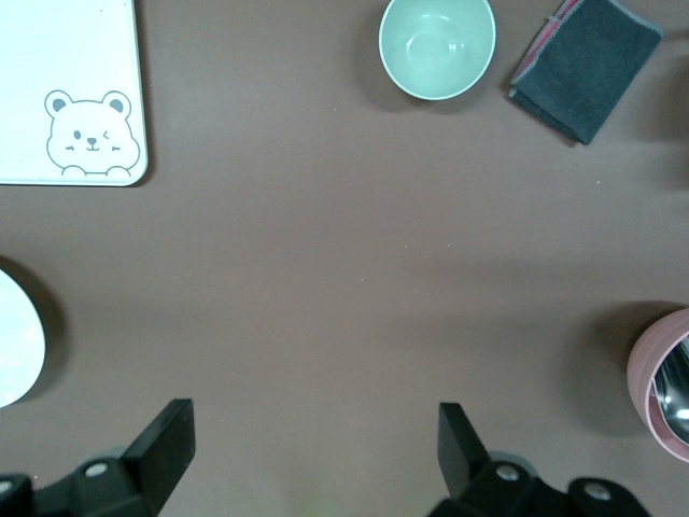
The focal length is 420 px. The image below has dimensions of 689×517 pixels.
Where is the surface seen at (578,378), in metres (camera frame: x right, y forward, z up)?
(0.313, 0.559, -0.160)

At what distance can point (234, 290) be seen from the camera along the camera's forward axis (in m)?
0.543

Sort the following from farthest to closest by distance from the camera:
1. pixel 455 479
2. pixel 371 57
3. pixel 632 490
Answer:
pixel 632 490 → pixel 371 57 → pixel 455 479

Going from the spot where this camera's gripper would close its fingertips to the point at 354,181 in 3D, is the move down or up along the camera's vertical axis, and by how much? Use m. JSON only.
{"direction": "up", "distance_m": 0.156}

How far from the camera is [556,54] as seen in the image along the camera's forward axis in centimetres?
45.6

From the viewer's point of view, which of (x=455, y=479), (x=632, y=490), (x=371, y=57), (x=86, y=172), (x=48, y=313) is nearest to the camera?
(x=455, y=479)

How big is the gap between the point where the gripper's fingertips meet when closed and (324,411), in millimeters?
442

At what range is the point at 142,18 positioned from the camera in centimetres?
47.4

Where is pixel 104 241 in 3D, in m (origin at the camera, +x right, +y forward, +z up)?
(-0.312, 0.533, 0.024)

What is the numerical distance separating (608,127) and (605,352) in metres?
0.289

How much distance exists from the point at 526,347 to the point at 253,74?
1.594ft

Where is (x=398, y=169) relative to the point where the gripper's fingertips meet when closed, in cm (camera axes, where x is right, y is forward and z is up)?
(7.3, 34.0, 16.9)

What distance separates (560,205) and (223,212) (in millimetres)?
417

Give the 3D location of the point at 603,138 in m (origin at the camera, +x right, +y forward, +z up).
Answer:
(0.304, 0.491, 0.145)

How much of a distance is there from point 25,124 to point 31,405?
38.7cm

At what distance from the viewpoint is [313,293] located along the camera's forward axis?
54.1cm

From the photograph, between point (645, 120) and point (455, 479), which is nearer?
point (455, 479)

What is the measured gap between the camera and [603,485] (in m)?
0.096

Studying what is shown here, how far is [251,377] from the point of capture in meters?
0.570

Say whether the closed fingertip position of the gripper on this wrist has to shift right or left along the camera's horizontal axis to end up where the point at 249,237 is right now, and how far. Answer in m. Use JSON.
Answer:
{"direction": "left", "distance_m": 0.113}

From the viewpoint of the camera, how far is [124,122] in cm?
49.6

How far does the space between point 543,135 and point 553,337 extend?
0.260 meters

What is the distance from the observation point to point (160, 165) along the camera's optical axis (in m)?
0.510

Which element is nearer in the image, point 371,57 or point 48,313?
point 371,57

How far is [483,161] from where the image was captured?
50.0 cm

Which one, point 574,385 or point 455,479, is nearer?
point 455,479

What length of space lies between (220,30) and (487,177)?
35.6cm
